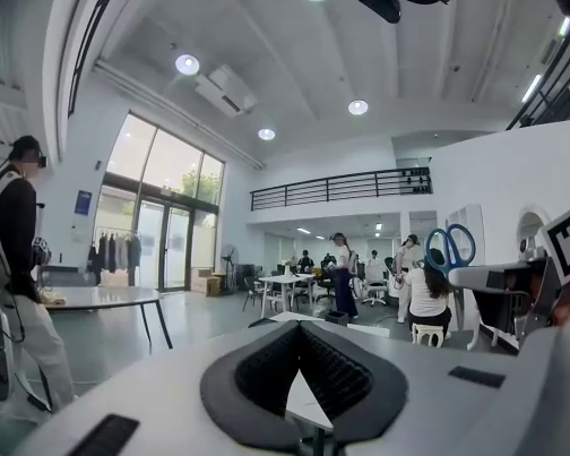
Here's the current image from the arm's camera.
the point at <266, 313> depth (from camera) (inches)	120
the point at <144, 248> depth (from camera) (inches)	139
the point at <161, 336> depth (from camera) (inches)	69
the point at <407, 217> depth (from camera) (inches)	151
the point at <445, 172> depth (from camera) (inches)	112
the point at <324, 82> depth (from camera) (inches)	155
